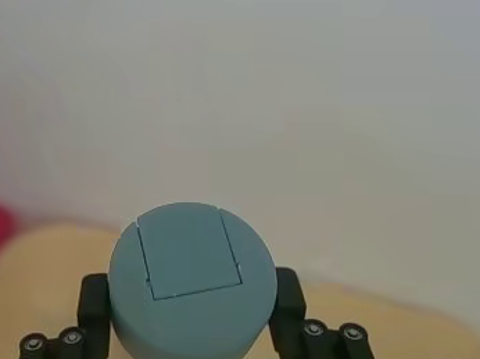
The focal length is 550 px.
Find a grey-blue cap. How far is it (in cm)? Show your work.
Pixel: (187, 283)
Edge pixels: (110, 291), (275, 291)
Size in pixels = 275 - 110 = 165 px
True size: about 4.9 cm
Distance = focal length * true size / size in pixels = 550 * 4.9 / 165 = 16.3 cm
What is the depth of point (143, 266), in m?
0.164
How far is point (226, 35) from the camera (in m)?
0.311
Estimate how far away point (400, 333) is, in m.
0.383
